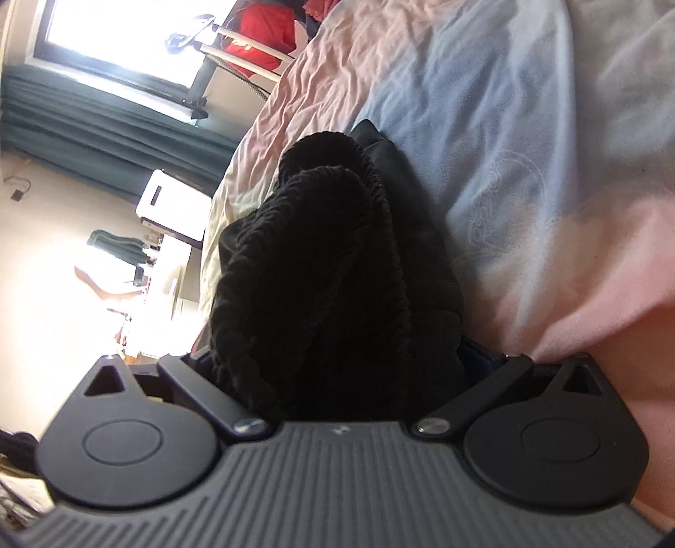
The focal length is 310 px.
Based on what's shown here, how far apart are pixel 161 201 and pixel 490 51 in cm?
150.5

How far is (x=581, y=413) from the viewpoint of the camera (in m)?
0.050

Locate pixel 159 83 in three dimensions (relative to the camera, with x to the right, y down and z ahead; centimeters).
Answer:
(-113.3, -111.5, 144.4)

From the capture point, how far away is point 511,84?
5.79 inches

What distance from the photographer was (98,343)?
4.509 ft

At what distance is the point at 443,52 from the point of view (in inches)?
8.16

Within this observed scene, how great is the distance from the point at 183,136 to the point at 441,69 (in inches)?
71.98

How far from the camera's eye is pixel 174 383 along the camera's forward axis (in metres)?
0.071

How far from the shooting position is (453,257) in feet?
0.503

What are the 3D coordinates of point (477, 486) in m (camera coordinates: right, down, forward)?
(0.024, 0.039, 0.042)

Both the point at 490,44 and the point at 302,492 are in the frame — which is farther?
the point at 490,44

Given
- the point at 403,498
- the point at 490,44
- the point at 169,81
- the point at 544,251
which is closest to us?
the point at 403,498

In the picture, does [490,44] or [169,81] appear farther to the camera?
[169,81]

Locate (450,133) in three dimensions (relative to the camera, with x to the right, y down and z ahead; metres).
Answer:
(0.069, -0.085, 0.182)

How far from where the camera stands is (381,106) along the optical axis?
26.3cm

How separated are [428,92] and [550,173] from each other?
13.2cm

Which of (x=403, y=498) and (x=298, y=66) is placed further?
(x=298, y=66)

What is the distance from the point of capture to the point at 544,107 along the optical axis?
4.97 inches

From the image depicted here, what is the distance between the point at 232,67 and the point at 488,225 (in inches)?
50.61

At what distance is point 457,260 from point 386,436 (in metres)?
0.113

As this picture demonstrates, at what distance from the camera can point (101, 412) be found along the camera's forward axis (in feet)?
0.165

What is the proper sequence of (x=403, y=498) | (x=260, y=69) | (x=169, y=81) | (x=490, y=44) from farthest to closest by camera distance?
(x=169, y=81)
(x=260, y=69)
(x=490, y=44)
(x=403, y=498)

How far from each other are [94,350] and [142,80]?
1651 mm
